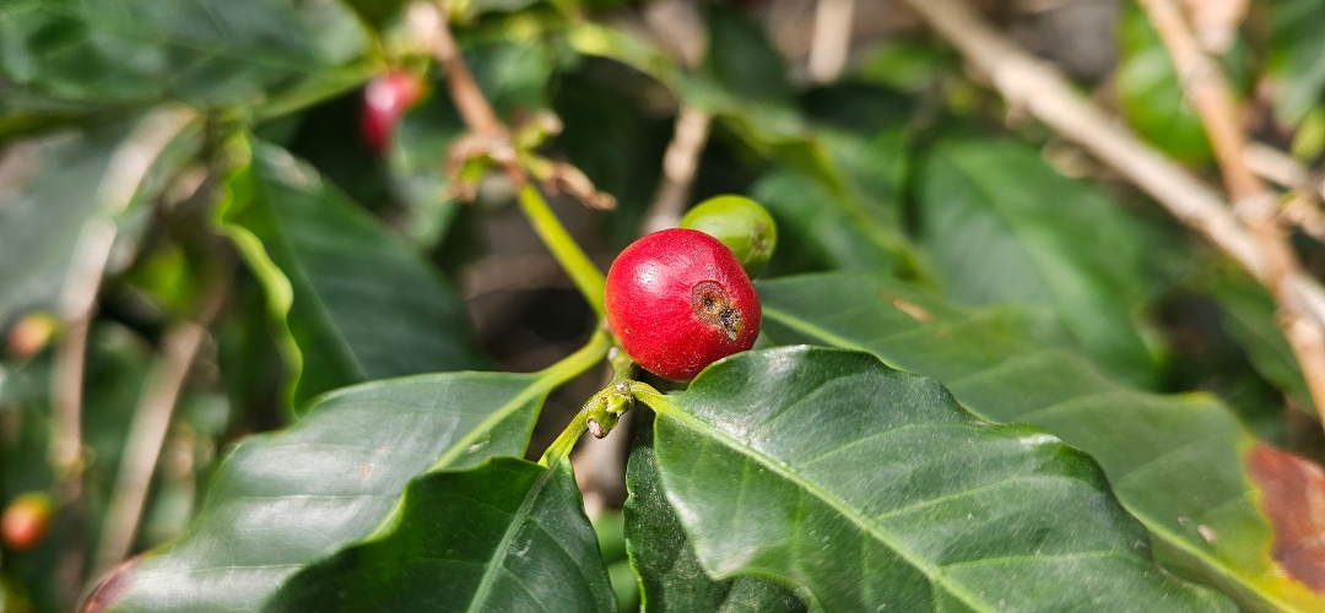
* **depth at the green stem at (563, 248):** 10.3 cm
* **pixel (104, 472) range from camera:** 16.3 cm
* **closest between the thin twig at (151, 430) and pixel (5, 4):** pixel (5, 4)
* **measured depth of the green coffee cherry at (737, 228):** 9.0 cm
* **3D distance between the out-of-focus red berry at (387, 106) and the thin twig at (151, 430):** 7.5 cm
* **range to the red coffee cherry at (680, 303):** 7.7 cm
